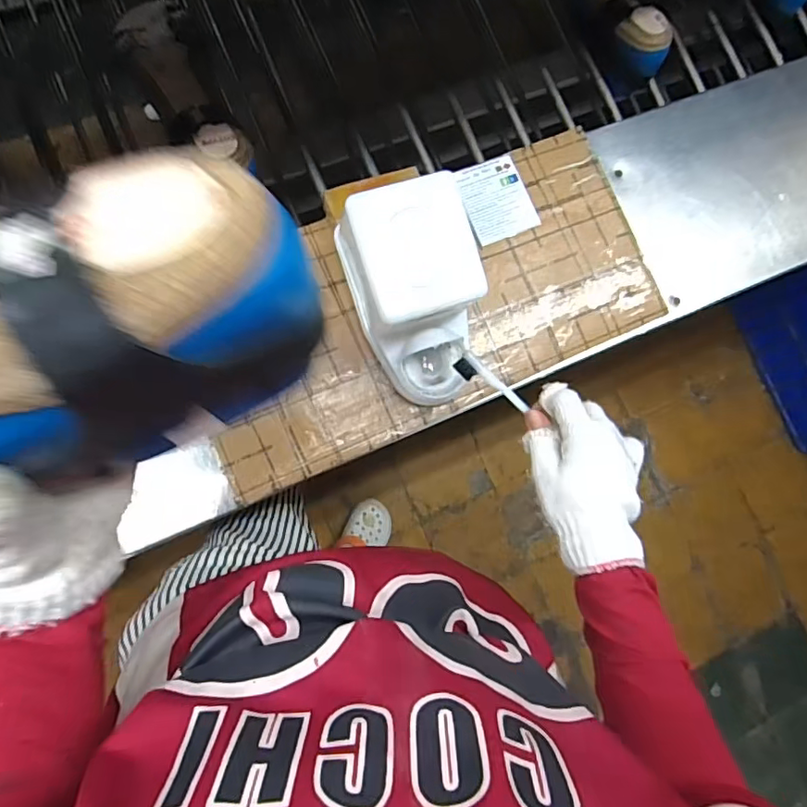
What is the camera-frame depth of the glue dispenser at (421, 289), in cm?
49.7
